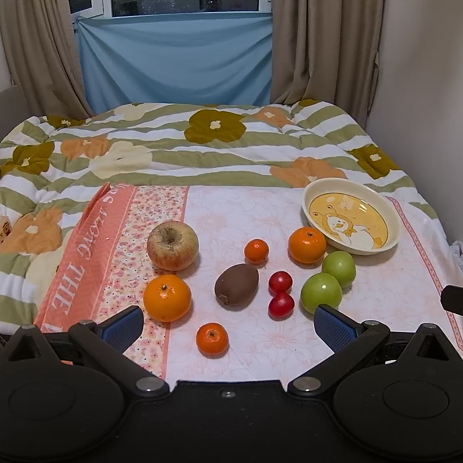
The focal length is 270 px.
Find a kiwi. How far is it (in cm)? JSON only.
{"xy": [236, 285], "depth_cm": 33.6}
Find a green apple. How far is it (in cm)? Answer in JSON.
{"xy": [321, 288], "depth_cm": 32.1}
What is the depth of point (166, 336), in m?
0.321
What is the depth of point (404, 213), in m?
0.491
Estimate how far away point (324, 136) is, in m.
1.120
